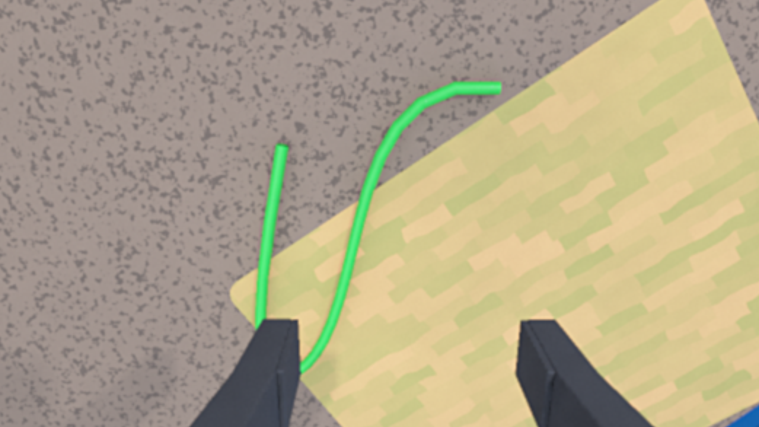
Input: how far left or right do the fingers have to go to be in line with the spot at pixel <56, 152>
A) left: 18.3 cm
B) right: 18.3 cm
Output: A
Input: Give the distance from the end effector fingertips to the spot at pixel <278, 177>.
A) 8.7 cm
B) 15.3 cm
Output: B
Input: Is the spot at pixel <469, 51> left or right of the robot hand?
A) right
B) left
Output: A
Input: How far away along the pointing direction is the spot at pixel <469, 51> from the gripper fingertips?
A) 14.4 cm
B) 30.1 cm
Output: A
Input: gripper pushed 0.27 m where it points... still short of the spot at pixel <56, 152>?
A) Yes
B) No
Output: B
